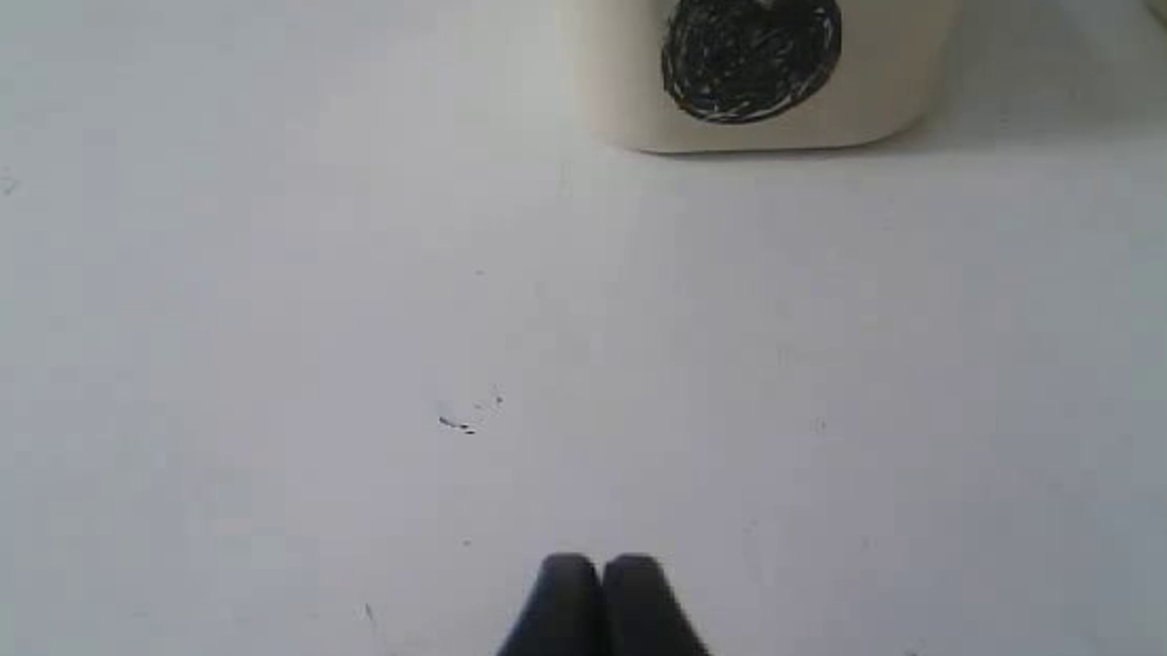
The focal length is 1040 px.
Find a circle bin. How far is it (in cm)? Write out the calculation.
Position in the image: (760, 43)
Edge pixels: (559, 22), (950, 22)
Span in pixels = 950 − 559 = 391 px
True span ≈ 13.8 cm
Depth = focal length × true span / span in pixels = 1040 × 13.8 / 391 = 36.7 cm
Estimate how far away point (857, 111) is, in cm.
38.6
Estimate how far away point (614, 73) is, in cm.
38.0
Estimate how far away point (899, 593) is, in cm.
25.2
